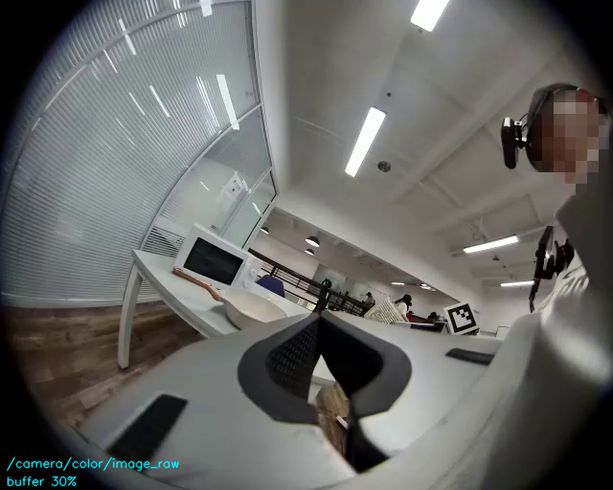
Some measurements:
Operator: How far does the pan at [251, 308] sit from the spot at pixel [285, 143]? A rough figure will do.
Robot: 2.5 m
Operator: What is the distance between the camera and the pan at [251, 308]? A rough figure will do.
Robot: 0.7 m
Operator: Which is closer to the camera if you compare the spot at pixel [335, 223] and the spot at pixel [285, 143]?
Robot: The spot at pixel [285, 143]
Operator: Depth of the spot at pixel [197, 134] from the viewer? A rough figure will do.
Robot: 0.8 m
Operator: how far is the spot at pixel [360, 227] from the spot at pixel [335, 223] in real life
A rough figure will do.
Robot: 0.6 m
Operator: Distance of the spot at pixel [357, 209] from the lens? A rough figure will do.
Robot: 3.4 m
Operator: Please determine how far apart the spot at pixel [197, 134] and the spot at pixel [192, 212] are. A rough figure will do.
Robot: 0.8 m
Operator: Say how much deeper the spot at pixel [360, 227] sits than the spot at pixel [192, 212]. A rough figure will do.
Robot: 2.1 m
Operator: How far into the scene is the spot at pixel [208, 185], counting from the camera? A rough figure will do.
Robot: 1.2 m
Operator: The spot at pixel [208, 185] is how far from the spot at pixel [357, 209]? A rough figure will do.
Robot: 3.0 m
